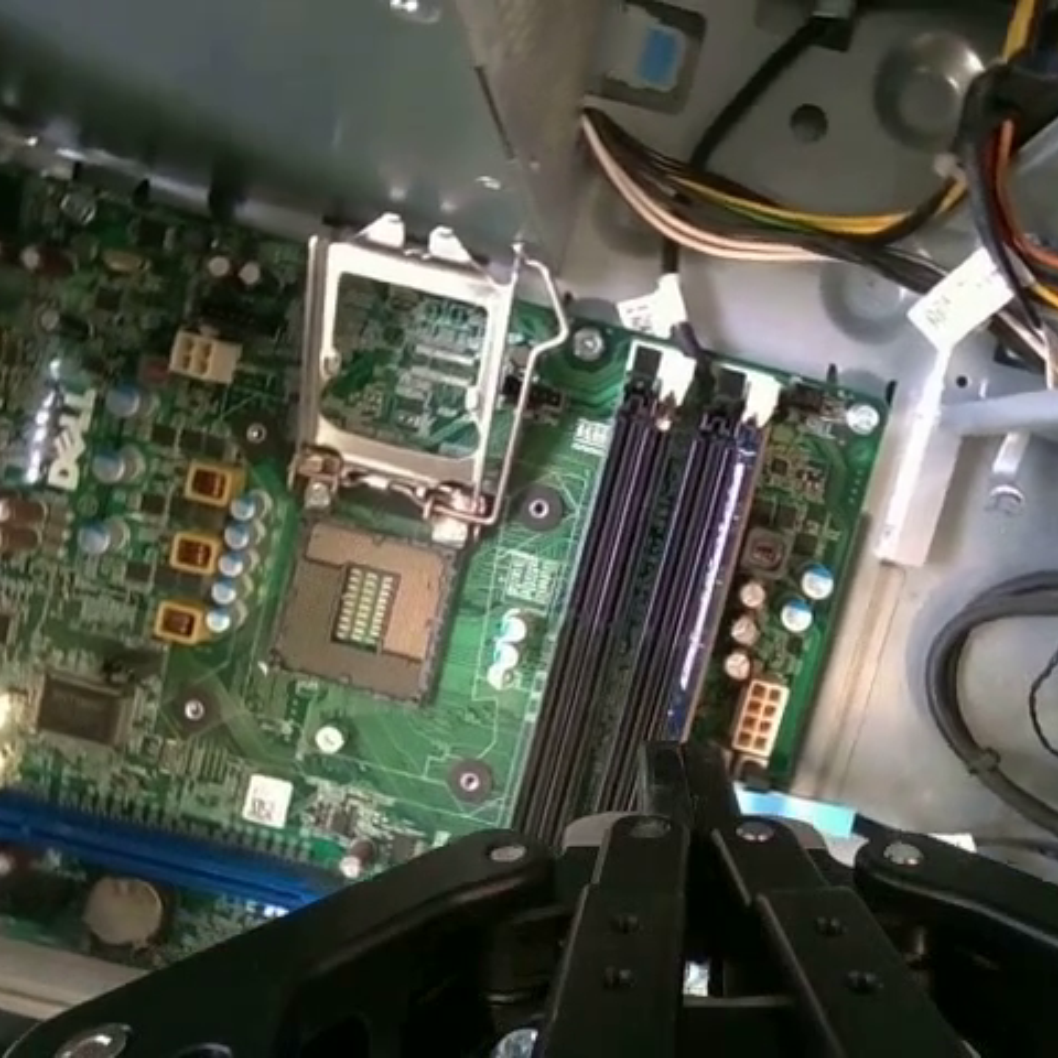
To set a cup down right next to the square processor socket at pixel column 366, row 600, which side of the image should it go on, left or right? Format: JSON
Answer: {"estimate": "left"}
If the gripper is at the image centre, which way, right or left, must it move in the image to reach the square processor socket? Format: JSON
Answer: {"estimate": "left"}
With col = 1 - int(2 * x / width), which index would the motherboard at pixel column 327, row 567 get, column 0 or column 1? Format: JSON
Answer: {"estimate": "column 1"}
